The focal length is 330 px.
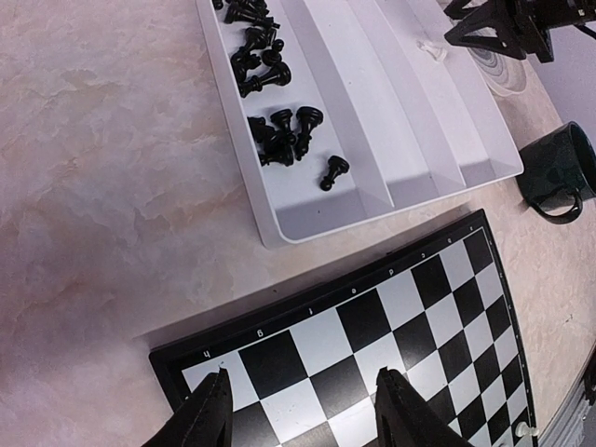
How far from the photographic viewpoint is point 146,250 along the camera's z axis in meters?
0.178

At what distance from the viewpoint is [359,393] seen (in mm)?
184

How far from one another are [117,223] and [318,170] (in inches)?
5.36

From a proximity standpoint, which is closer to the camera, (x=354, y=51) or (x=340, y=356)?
(x=340, y=356)

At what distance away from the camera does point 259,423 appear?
16.1 centimetres

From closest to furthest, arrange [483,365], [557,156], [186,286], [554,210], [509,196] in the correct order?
[186,286] → [483,365] → [557,156] → [509,196] → [554,210]

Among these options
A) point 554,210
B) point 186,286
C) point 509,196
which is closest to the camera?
point 186,286

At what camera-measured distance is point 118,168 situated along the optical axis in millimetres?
181

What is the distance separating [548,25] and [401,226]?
21.8 centimetres

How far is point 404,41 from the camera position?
303mm

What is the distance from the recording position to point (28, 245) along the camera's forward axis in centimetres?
15.1

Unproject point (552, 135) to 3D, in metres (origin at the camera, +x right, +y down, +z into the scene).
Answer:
(0.275, -0.096, 0.273)

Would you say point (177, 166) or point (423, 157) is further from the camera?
point (423, 157)

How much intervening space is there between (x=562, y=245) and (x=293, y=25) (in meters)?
0.415

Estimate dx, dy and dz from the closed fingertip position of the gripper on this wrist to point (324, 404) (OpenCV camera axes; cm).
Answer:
(1.4, 5.7, 8.1)

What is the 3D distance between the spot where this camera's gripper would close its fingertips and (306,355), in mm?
89

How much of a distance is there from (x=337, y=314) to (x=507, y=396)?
0.656 feet

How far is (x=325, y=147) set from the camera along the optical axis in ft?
0.762

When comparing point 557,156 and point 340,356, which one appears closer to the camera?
point 340,356

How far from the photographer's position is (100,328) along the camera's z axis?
15.8 centimetres

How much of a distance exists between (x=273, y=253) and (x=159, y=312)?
78mm

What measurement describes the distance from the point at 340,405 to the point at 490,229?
0.197m

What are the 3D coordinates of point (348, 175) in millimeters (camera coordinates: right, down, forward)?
(36, -35, 234)

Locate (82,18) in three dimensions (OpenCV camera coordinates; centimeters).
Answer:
(-17.6, -16.8, 19.0)

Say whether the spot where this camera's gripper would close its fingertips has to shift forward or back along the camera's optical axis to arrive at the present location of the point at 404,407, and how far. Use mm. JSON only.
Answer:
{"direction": "back", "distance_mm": 26}

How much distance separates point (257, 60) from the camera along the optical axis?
0.728 ft

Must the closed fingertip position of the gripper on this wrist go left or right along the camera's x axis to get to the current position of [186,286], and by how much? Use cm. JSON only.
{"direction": "left", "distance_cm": 6.6}
